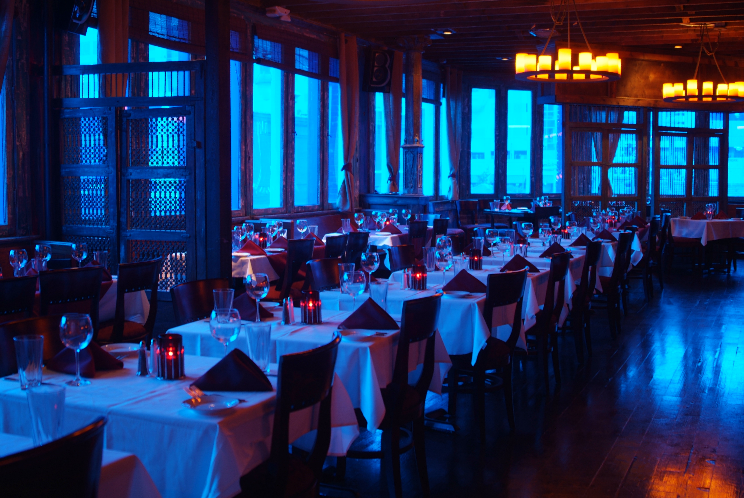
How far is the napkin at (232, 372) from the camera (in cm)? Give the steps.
Endpoints: (191, 384), (271, 384)
Actual size ≈ 24.9 cm
Apparent size = 271 - 191 = 80 px
Focal length ≈ 870 px
Distance = focal length * actual size / apparent size = 870 * 24.9 / 80 = 270.8 cm
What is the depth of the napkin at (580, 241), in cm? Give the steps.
Endpoints: (570, 246), (583, 233)
Actual size ≈ 16.9 cm
Apparent size = sqrt((583 - 570)^2 + (246 - 233)^2) = 18 px
Distance = focal length * actual size / apparent size = 870 * 16.9 / 18 = 816.8 cm
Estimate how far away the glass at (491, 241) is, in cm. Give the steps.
Endpoints: (496, 229), (492, 252)
Actual size ≈ 19.0 cm
Apparent size = sqrt((496 - 492)^2 + (252 - 229)^2) = 23 px
Distance = focal length * actual size / apparent size = 870 * 19.0 / 23 = 718.7 cm
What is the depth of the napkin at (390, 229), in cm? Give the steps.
Endpoints: (380, 230), (401, 233)
Actual size ≈ 22.6 cm
Apparent size = sqrt((401 - 380)^2 + (233 - 230)^2) = 21 px
Distance = focal length * actual size / apparent size = 870 * 22.6 / 21 = 936.3 cm
